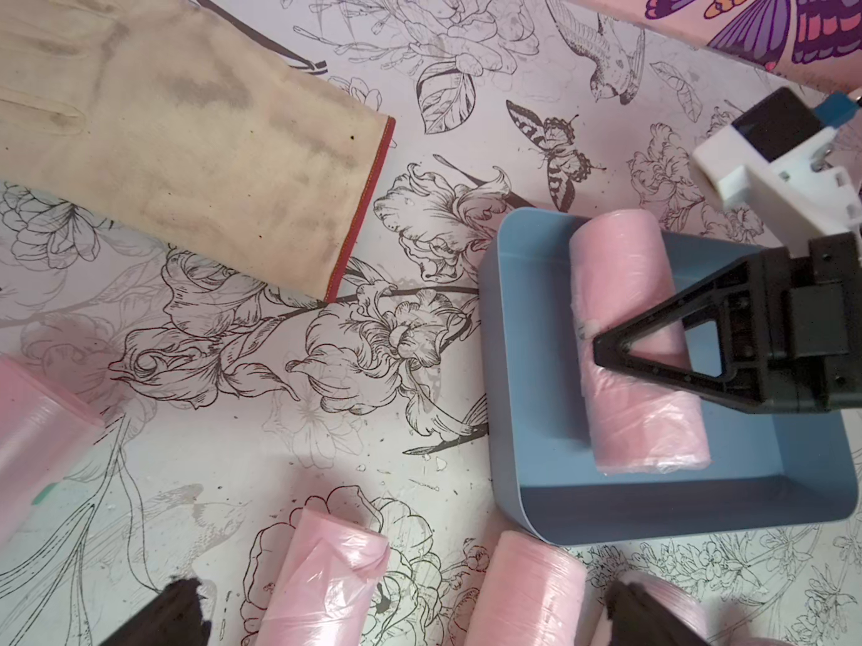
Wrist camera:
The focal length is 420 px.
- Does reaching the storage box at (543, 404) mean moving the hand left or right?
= right
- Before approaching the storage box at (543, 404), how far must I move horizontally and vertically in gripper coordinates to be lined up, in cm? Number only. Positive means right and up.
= 8.7, -5.5
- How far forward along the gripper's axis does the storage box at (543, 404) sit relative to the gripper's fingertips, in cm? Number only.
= 17.3
